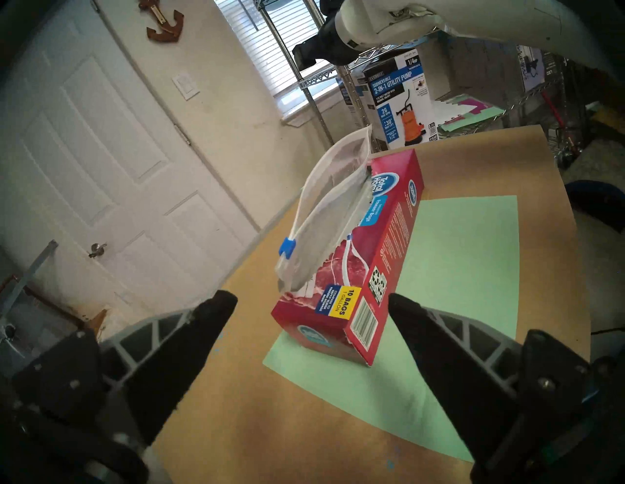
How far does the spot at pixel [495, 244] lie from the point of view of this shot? Approximately 8.8 in.
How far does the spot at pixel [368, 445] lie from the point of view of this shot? Approximately 5.8 in.
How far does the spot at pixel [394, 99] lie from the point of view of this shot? Approximately 27.4 in.
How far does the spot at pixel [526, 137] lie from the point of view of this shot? Approximately 12.5 in.
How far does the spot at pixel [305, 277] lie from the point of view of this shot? Approximately 8.5 in.
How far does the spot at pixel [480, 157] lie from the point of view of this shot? Approximately 13.4 in.
